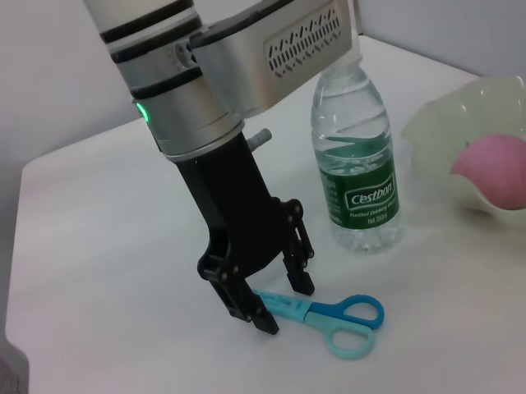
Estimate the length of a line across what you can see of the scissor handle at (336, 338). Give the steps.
Physical span ≈ 2.5 cm
Opposite edges: (333, 353), (342, 320)
Apparent span = √((342 − 333)² + (353 − 320)²) = 34 px
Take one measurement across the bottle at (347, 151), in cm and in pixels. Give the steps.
Physical span ≈ 5.6 cm
Opposite edges: (316, 156), (391, 146)
Apparent span = √((391 − 316)² + (156 − 146)²) = 76 px
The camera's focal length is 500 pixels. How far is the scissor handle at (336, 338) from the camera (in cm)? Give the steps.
Depth = focal length × physical span ÷ apparent span = 500 × 2.5 ÷ 34 = 36.8 cm
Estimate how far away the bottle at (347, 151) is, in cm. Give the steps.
Depth = focal length × physical span ÷ apparent span = 500 × 5.6 ÷ 76 = 36.8 cm
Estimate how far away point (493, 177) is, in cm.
38.8
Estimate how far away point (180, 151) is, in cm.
28.4
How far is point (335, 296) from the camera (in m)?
0.387
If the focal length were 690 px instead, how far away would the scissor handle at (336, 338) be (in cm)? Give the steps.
Depth = focal length × physical span ÷ apparent span = 690 × 2.5 ÷ 34 = 50.7 cm
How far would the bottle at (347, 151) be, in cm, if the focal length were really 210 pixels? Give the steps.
Depth = focal length × physical span ÷ apparent span = 210 × 5.6 ÷ 76 = 15.5 cm
